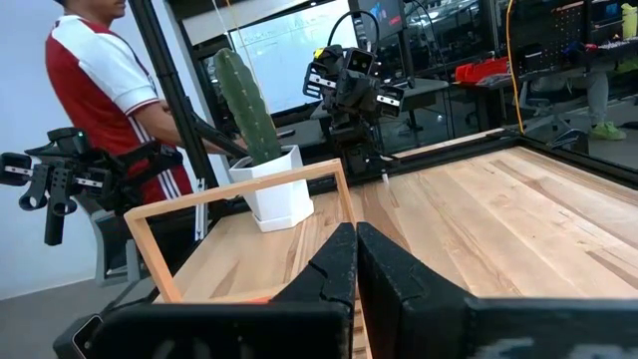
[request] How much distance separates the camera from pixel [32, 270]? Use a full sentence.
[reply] The camera's distance to pixel [32, 270] comes out to 2.56m.
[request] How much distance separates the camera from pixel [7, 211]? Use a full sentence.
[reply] The camera's distance to pixel [7, 211] comes out to 2.44m.
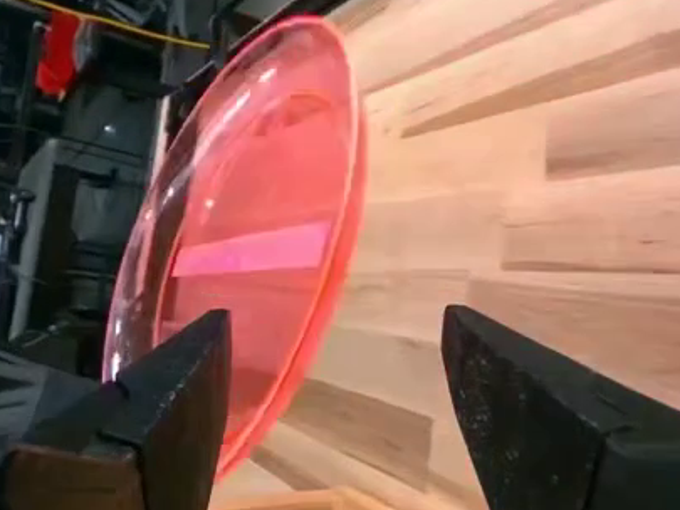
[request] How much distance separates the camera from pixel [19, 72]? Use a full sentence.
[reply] The camera's distance to pixel [19, 72] comes out to 3.22m.
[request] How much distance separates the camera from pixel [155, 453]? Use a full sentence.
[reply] The camera's distance to pixel [155, 453] comes out to 0.06m.
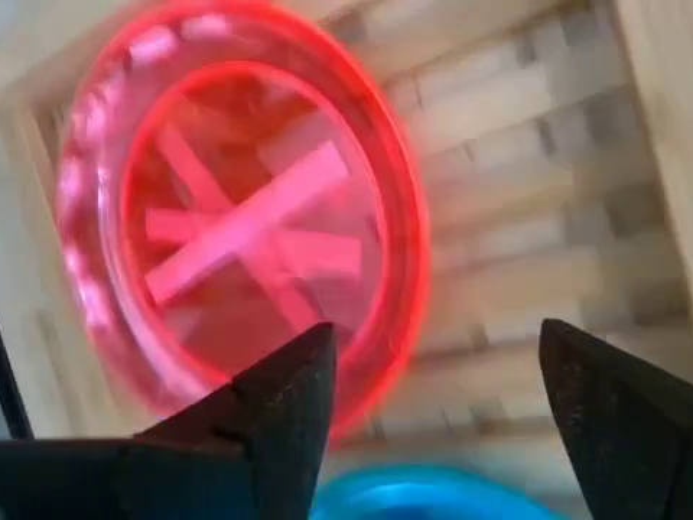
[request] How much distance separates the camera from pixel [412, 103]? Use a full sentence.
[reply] The camera's distance to pixel [412, 103] comes out to 0.15m.
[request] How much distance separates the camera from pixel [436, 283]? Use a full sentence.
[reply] The camera's distance to pixel [436, 283] comes out to 0.15m.
